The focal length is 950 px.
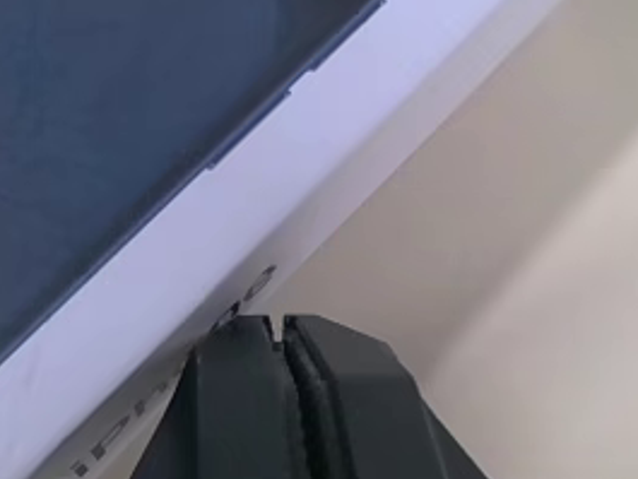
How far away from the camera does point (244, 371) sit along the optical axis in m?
0.07

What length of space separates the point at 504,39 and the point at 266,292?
0.04 metres

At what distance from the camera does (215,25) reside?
9.2 centimetres

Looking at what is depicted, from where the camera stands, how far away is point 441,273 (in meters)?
0.12

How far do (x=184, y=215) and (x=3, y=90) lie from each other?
0.072ft

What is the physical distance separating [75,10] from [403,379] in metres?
0.05

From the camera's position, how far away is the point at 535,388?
12.3 centimetres

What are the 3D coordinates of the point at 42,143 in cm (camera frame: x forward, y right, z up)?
(8.7, -2.6, 0.9)

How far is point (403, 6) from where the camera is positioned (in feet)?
0.31

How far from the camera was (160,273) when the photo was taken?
0.08 m

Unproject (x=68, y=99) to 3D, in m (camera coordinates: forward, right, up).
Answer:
(0.088, -0.024, 0.013)

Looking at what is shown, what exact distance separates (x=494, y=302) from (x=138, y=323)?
0.06 meters

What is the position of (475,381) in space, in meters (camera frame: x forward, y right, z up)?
(0.121, 0.019, -0.018)

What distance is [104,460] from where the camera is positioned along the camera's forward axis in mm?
93

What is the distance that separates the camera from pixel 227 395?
72 mm

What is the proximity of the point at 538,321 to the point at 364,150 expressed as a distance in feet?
0.15

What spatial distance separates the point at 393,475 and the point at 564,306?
6.5 centimetres

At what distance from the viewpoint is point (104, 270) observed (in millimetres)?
82
